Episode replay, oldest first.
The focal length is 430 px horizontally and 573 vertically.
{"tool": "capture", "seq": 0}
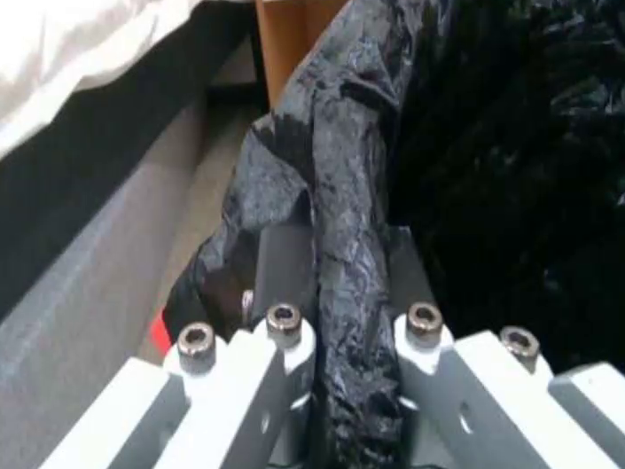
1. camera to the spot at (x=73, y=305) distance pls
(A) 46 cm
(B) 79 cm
(A) 46 cm
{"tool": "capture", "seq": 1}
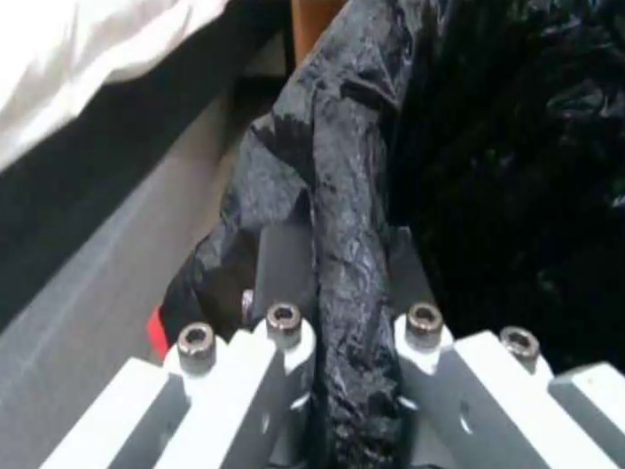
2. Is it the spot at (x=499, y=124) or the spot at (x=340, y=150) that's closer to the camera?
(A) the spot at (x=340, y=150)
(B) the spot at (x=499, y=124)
(A) the spot at (x=340, y=150)
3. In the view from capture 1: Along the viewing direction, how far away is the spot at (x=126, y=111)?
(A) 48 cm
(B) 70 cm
(A) 48 cm
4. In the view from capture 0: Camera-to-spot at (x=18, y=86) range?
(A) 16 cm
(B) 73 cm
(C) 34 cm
(C) 34 cm
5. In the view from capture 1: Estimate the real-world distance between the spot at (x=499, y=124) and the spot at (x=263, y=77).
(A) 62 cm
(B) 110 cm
(B) 110 cm
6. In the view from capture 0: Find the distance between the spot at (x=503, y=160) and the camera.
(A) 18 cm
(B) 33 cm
(A) 18 cm
